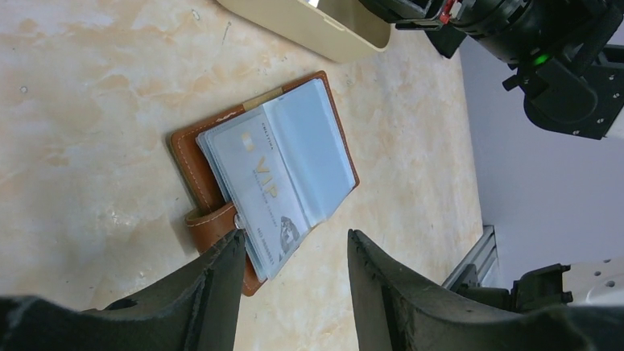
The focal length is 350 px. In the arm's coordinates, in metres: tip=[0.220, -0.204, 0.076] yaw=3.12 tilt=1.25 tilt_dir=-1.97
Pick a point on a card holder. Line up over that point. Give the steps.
Card holder: at (210, 220)
Going straight down, the gripper lands at: (206, 244)
Error right in the image ≈ -0.008 m
Error up in the image ≈ 0.011 m
Image right, in the arm's axes = (cos(yaw), sin(yaw)) = (cos(3.12), sin(3.12)) = (-1.000, 0.022)
Image up, in the arm's axes = (-sin(yaw), cos(yaw)) = (-0.022, -1.000)
Move = error right * image right + error up * image up = -0.008 * (-1.000, 0.022) + 0.011 * (-0.022, -1.000) = (0.008, -0.011) m
Target = tip + move = (0.220, -0.204) + (0.008, -0.011) = (0.228, -0.215) m
Distance to move = sqrt(0.008^2 + (-0.011)^2) = 0.014 m
Already lined up (within 0.02 m)? 0.014 < 0.02, so yes
